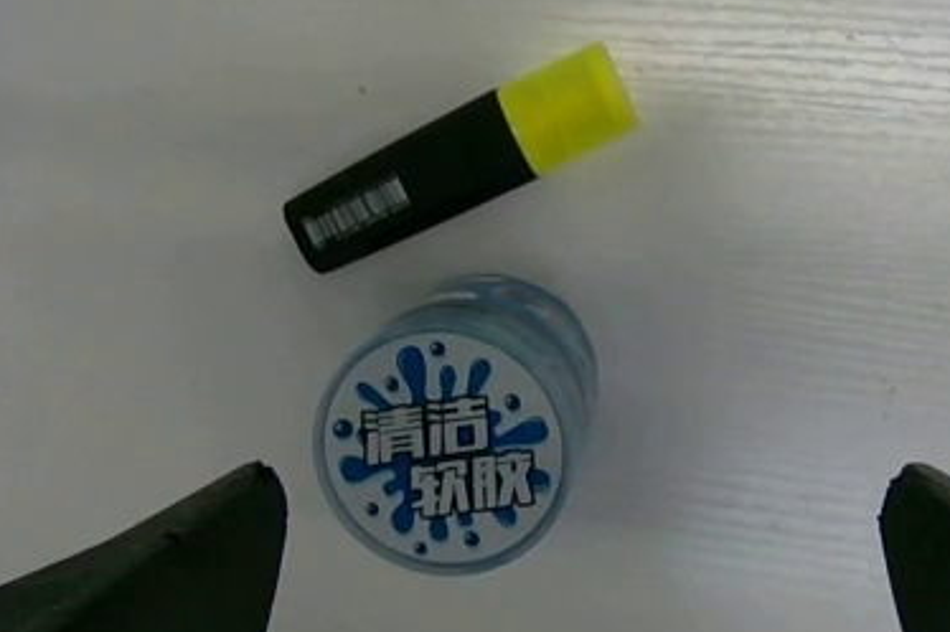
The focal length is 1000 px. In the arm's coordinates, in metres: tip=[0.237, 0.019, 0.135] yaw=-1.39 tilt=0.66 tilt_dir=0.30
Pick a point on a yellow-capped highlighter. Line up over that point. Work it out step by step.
Yellow-capped highlighter: pixel (455, 158)
Spot straight below the gripper: (635, 309)
Offset right in the image ≈ -0.049 m
Offset up in the image ≈ 0.044 m
Image right, in the arm's axes = (cos(yaw), sin(yaw)) = (cos(-1.39), sin(-1.39)) = (0.180, -0.984)
Image up, in the arm's axes = (-sin(yaw), cos(yaw)) = (0.984, 0.180)
Move = offset right × image right + offset up × image up = -0.049 × (0.180, -0.984) + 0.044 × (0.984, 0.180) = (0.034, 0.056) m
Target = tip + move = (0.237, 0.019) + (0.034, 0.056) = (0.271, 0.075) m
Length of the move = √(0.034² + 0.056²) = 0.066 m
Already lined up (within 0.02 m)? 0.066 ≥ 0.02, so no
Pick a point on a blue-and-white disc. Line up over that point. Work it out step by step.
Blue-and-white disc: pixel (445, 455)
Spot straight below the gripper: (635, 309)
Offset right in the image ≈ -0.041 m
Offset up in the image ≈ -0.024 m
Image right, in the arm's axes = (cos(yaw), sin(yaw)) = (cos(-1.39), sin(-1.39)) = (0.180, -0.984)
Image up, in the arm's axes = (-sin(yaw), cos(yaw)) = (0.984, 0.180)
Move = offset right × image right + offset up × image up = -0.041 × (0.180, -0.984) + (-0.024) × (0.984, 0.180) = (-0.031, 0.036) m
Target = tip + move = (0.237, 0.019) + (-0.031, 0.036) = (0.206, 0.055) m
Length of the move = √((-0.031)² + 0.036²) = 0.048 m
Already lined up (within 0.02 m)? 0.048 ≥ 0.02, so no
